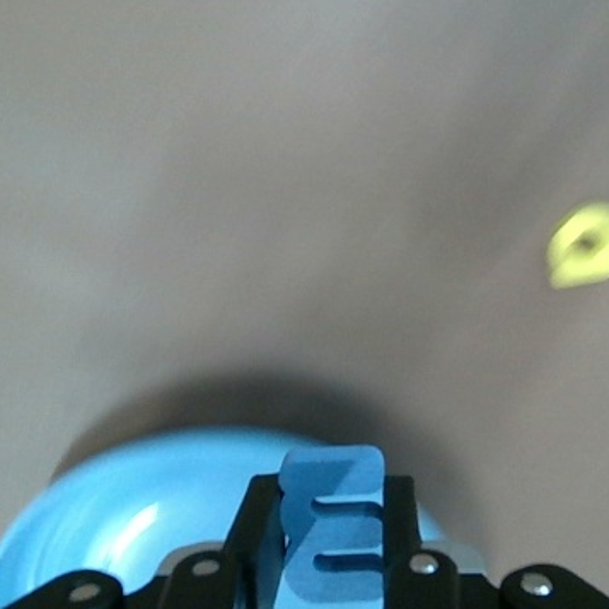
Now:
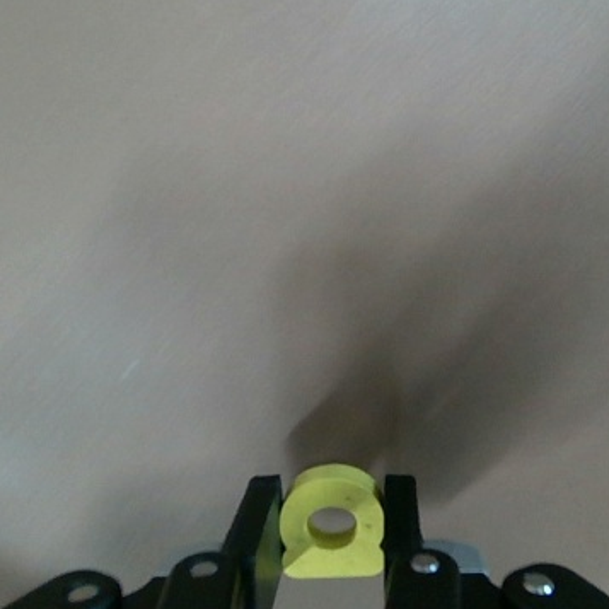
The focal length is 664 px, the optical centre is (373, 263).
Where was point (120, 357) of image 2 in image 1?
[376, 222]
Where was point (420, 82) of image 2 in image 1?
[556, 5]
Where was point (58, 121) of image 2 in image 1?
[324, 69]
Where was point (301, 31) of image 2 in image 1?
out of view
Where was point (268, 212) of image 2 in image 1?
[466, 107]
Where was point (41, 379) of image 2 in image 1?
[324, 247]
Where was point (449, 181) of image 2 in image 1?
[580, 67]
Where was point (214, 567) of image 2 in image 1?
on the gripper
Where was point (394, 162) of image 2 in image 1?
[544, 60]
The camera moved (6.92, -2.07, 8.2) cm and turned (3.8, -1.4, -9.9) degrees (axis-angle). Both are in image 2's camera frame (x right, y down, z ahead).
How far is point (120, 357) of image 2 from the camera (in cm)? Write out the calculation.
In image 1: (376, 222)
Lens distortion: small
With the camera's turn undone = (376, 222) rotated by (-3.8, 1.4, 9.9) degrees = (395, 268)
Shift in x = 395 - 120 = 275 px
Pixels from centre = 395 - 373 = 22 px
Depth = (focal length × move right - pixels from centre × move ahead) / shift = (664 × 6.92 - 22 × 8.2) / 275 = (4594.88 - 180.4) / 275 = 4414.48 / 275 = 16.1 cm
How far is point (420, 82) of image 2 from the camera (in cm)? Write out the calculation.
In image 1: (556, 5)
Lens distortion: small
With the camera's turn undone = (556, 5) rotated by (-3.8, 1.4, 9.9) degrees = (607, 88)
Shift in x = 607 - 420 = 187 px
Pixels from centre = 607 - 373 = 234 px
Depth = (focal length × move right - pixels from centre × move ahead) / shift = (664 × 6.92 - 234 × 8.2) / 187 = (4594.88 - 1918.8) / 187 = 2676.08 / 187 = 14.3 cm
